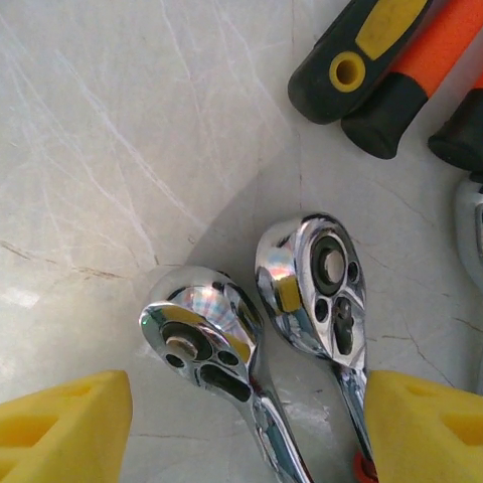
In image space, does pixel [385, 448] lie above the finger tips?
No
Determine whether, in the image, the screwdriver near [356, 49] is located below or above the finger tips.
Above
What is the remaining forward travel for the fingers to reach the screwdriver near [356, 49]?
28 mm
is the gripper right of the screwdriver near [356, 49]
No
